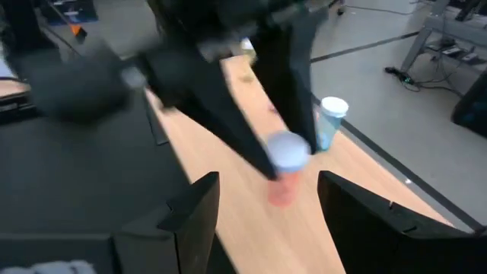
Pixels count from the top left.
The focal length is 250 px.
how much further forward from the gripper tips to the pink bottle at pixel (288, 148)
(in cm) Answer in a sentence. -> I'd say 4.1cm.
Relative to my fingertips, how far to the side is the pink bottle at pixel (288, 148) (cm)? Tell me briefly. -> About 1.6cm right, I think.
